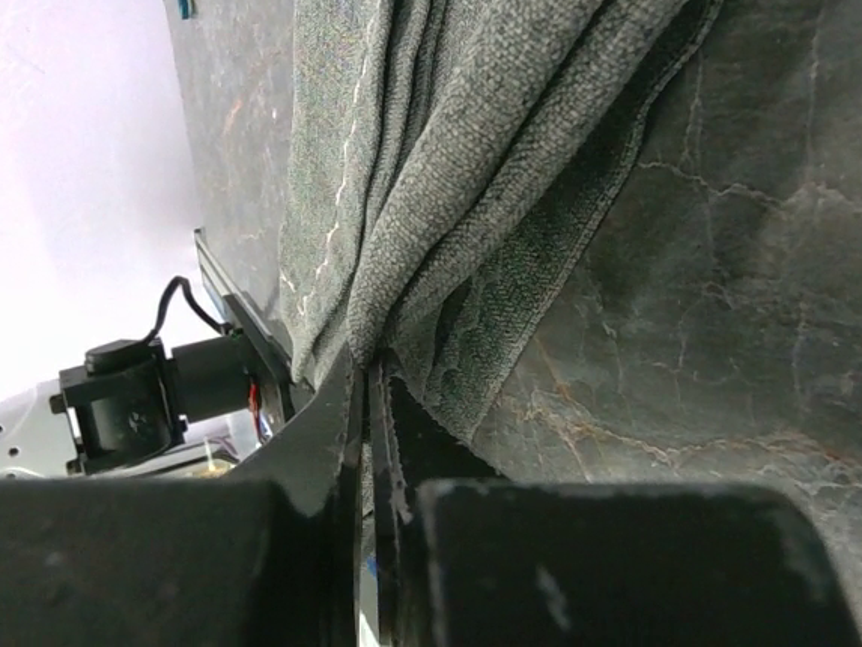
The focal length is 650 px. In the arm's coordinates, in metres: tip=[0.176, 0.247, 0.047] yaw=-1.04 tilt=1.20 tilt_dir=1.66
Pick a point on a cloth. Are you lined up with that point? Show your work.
Cloth: pixel (497, 38)
Spot straight below the gripper: (509, 326)
Offset right in the image ≈ 0.018 m
Offset up in the image ≈ 0.070 m
Image right, in the arm's axes = (cos(yaw), sin(yaw)) = (cos(-1.04), sin(-1.04)) = (0.506, -0.862)
Image up, in the arm's axes = (-sin(yaw), cos(yaw)) = (0.862, 0.506)
Move = offset right × image right + offset up × image up = 0.018 × (0.506, -0.862) + 0.070 × (0.862, 0.506) = (0.069, 0.020) m
New position = tip + move = (0.176, 0.247) + (0.069, 0.020) = (0.245, 0.267) m
Distance to move = √(0.069² + 0.020²) = 0.072 m
Lined up (within 0.02 m)? 0.072 ≥ 0.02, so no
